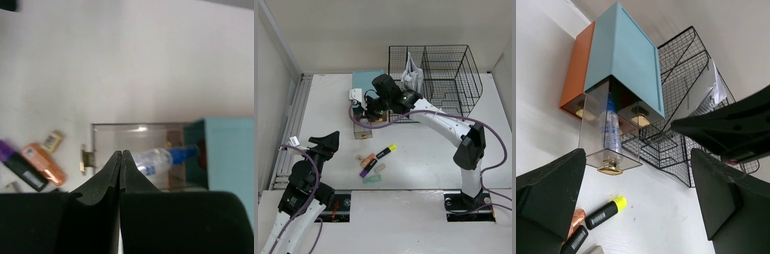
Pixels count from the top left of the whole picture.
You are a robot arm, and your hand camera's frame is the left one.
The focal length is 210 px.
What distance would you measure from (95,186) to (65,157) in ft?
0.94

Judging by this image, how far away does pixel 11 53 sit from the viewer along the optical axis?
0.36 metres

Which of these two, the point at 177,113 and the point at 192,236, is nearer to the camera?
the point at 192,236

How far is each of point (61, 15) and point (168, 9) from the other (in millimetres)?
212

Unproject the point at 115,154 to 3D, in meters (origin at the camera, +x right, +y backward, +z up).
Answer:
(-0.008, -0.137, -0.018)

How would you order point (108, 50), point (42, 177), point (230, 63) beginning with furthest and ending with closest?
point (230, 63) > point (108, 50) > point (42, 177)

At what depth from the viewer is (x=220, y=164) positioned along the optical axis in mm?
238

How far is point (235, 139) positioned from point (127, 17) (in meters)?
0.31

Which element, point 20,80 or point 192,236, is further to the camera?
point 20,80

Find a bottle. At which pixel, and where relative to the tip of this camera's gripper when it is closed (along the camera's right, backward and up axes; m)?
(161, 157), offset (0.047, -0.119, -0.019)

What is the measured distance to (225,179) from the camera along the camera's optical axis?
0.775 feet

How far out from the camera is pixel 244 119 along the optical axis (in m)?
0.25

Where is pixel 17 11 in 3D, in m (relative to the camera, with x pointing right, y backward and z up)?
(-0.198, -0.377, 0.207)

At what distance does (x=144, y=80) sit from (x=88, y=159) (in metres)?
0.18

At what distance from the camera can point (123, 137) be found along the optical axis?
0.37m

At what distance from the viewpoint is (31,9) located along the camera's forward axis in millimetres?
381

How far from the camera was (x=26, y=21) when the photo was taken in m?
0.38

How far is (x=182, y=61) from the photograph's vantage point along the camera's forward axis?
0.41 meters
